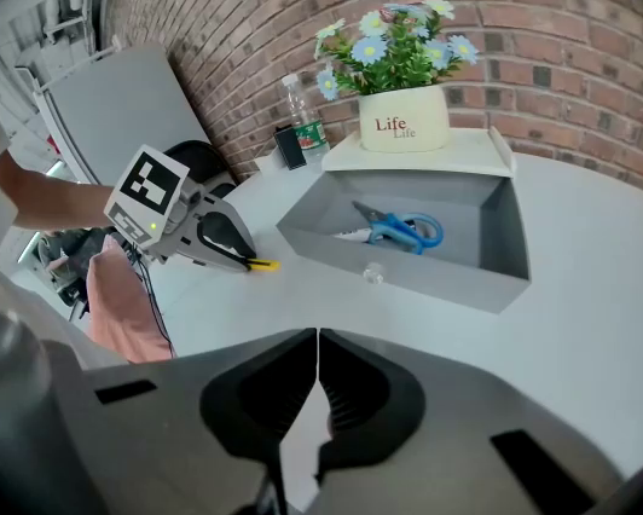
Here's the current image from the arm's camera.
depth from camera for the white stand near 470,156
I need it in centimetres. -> 17.0 centimetres, roughly.
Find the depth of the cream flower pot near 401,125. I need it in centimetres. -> The camera is 18.8 centimetres from the cream flower pot near 401,125.
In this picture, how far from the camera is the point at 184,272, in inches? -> Approximately 13.0 inches.
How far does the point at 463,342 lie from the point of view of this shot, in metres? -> Approximately 0.133 metres.
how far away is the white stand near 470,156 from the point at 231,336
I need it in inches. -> Just about 14.9 inches.
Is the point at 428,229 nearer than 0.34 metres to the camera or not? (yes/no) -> yes
